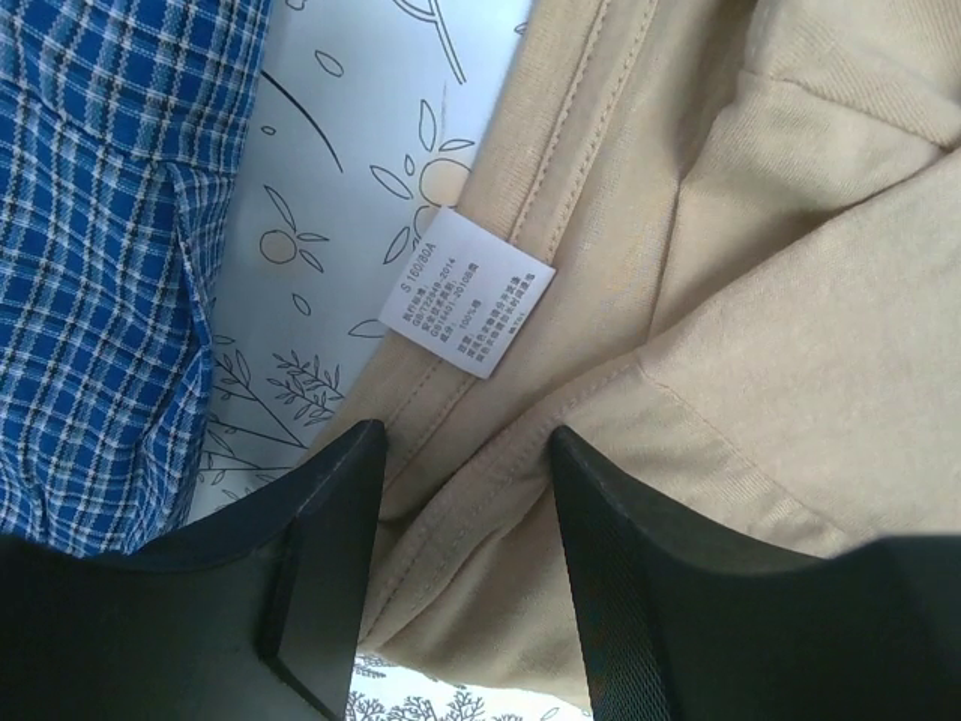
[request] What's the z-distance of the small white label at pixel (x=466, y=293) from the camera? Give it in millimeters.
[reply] Roughly 137 millimeters.
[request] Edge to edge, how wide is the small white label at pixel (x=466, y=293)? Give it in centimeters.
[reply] Roughly 3 centimeters.
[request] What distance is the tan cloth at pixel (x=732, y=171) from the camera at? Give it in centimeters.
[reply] Roughly 12 centimeters.
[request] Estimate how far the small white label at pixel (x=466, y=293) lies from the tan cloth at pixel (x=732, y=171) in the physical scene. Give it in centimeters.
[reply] Roughly 6 centimeters.
